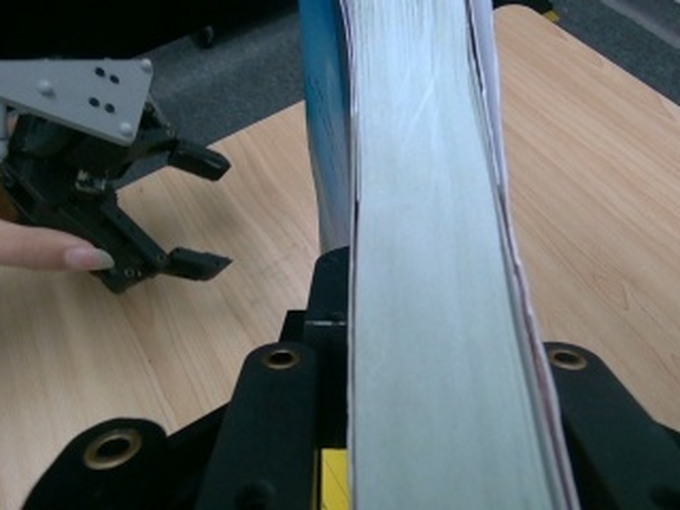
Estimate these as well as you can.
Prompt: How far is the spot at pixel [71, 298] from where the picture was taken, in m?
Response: Close to 0.357m.

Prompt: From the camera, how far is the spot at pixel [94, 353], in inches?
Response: 13.1in or so.

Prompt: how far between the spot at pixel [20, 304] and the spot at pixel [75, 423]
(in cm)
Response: About 11.3cm.

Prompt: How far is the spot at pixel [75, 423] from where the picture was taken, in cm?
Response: 30.8cm or so.

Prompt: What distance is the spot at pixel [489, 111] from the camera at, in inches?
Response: The camera is 3.6in from the spot at pixel [489, 111].

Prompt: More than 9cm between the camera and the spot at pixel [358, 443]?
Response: no

